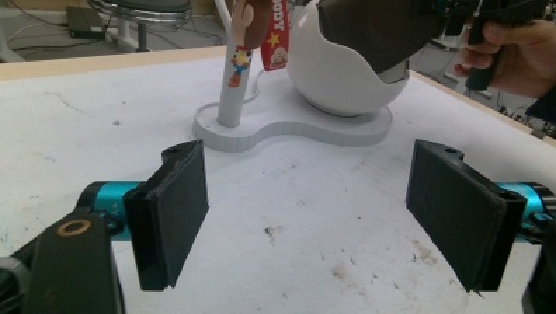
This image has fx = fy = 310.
In this image, the depth of the surface at [504, 80] is roughly 32.8 cm.
From the camera, the surface at [440, 299] is more distant than the surface at [447, 160] by 10.5 cm.
The surface at [468, 100] lies at roughly 57.1 cm from the camera.
